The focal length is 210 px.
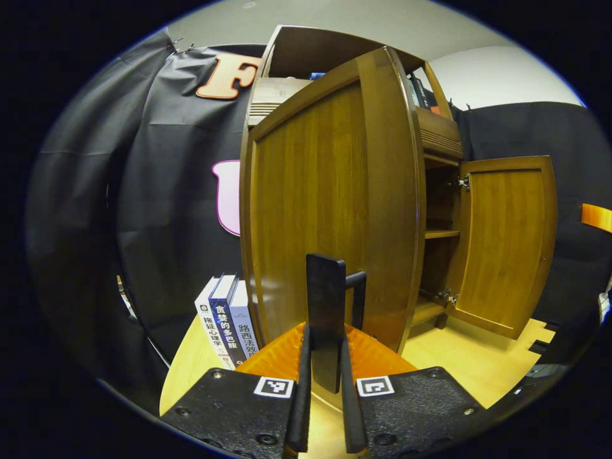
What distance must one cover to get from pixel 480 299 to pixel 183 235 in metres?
0.863

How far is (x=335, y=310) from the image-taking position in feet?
0.329

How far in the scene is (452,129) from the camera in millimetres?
375

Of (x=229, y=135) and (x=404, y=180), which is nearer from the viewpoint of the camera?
(x=404, y=180)

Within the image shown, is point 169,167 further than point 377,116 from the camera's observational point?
Yes

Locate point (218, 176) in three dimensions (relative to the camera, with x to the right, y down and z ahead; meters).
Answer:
(-0.285, -0.193, 0.602)

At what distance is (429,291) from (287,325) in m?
0.537

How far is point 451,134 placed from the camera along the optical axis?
374 mm

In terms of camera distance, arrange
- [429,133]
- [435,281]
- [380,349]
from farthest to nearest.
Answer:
[435,281] → [429,133] → [380,349]

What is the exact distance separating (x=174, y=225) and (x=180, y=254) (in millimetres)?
98

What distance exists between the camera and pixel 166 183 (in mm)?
474

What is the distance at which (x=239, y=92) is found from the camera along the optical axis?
0.580 meters

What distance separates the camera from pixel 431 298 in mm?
520

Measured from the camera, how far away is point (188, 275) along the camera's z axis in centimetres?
56.1

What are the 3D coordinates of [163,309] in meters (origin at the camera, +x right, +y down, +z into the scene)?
(-0.459, 0.280, 0.481)

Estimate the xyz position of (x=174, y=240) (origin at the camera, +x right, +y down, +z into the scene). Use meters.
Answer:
(-0.397, 0.036, 0.524)

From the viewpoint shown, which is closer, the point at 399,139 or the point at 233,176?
the point at 399,139

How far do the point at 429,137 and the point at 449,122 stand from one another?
13.1 centimetres

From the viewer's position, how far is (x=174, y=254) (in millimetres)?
526

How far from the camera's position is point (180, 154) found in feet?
1.606

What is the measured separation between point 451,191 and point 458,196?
0.032 metres

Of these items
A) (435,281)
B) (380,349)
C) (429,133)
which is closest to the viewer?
(380,349)
